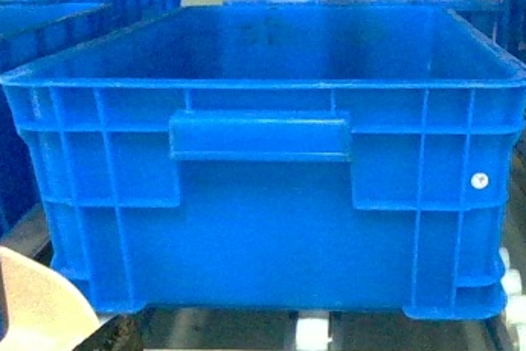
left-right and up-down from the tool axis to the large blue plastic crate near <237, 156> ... left 6.7 cm, then down 8.2 cm
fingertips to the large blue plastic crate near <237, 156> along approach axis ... 23.5 cm
